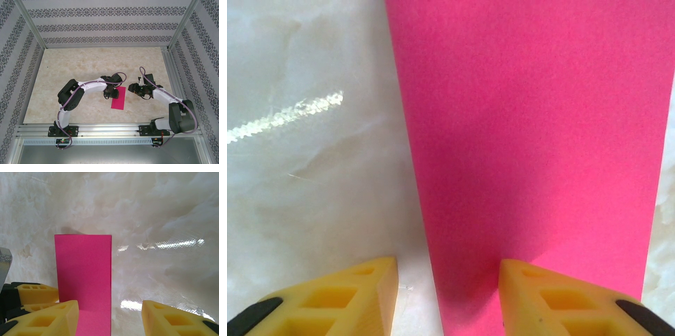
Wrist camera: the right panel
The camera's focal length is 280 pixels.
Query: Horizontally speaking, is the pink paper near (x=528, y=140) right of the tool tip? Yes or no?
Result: Yes
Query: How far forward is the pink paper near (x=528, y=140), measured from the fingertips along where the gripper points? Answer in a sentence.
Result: The forward distance from the fingertips along the gripper's pointing direction to the pink paper near (x=528, y=140) is 0.011m.
